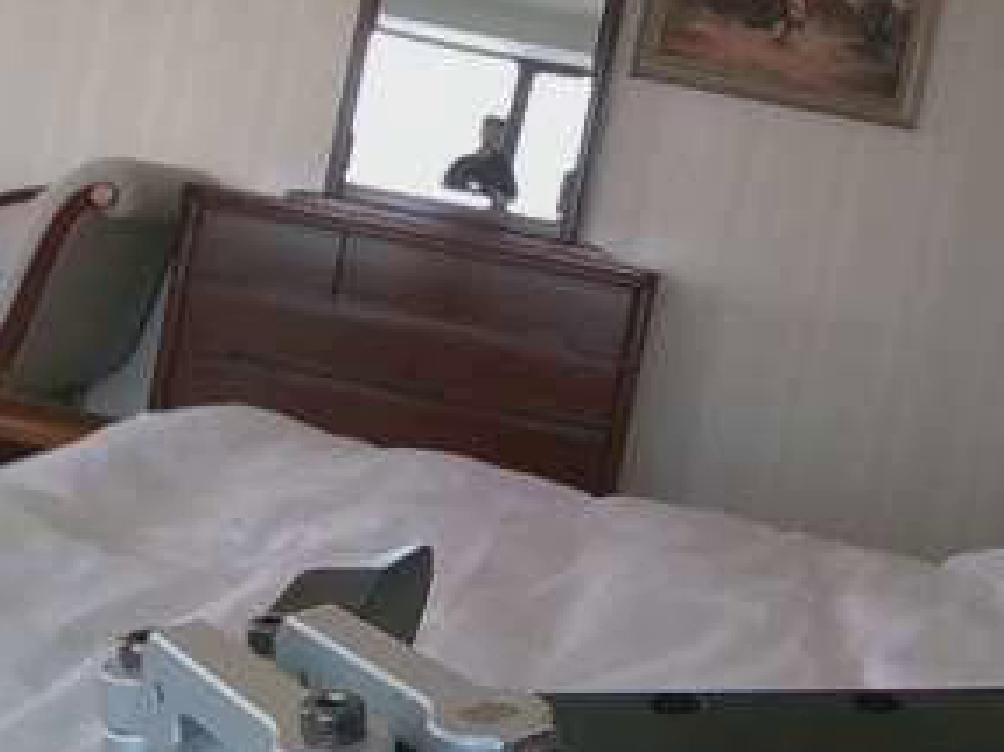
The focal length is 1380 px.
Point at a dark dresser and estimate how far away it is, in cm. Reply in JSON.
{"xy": [393, 327], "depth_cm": 326.6}
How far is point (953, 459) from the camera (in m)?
3.762
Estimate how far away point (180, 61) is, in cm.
370.7
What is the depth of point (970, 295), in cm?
376.1
